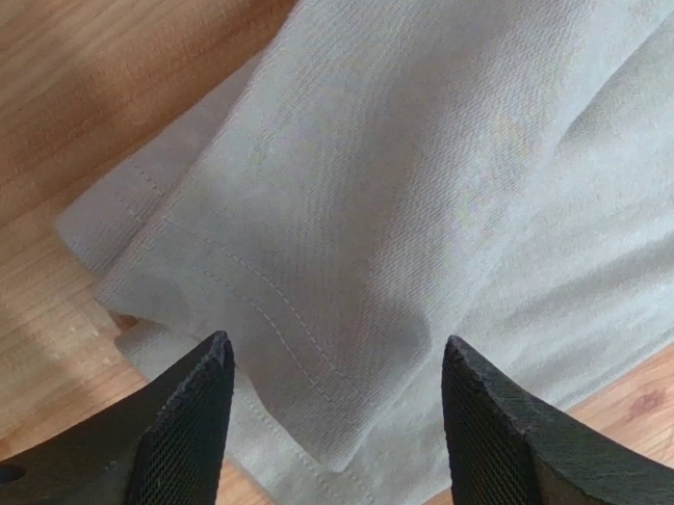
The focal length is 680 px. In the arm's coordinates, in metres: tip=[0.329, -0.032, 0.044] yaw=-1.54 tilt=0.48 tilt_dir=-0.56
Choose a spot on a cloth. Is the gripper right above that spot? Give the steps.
Cloth: at (595, 91)
Going straight down, the gripper lands at: (318, 319)
Offset right in the image: about 0.071 m
Offset up in the image: about 0.050 m
Image right, in the arm's axes = (cos(yaw), sin(yaw)) = (cos(-1.54), sin(-1.54)) = (0.031, -1.000)
Image up, in the arm's axes = (-sin(yaw), cos(yaw)) = (1.000, 0.031)
Move = offset right * image right + offset up * image up = 0.071 * (0.031, -1.000) + 0.050 * (1.000, 0.031) = (0.052, -0.069) m
Target = tip + move = (0.329, -0.032) + (0.052, -0.069) = (0.381, -0.101) m
Distance to move = sqrt(0.052^2 + (-0.069)^2) = 0.086 m
Lined up (within 0.02 m)? 0.086 >= 0.02, so no
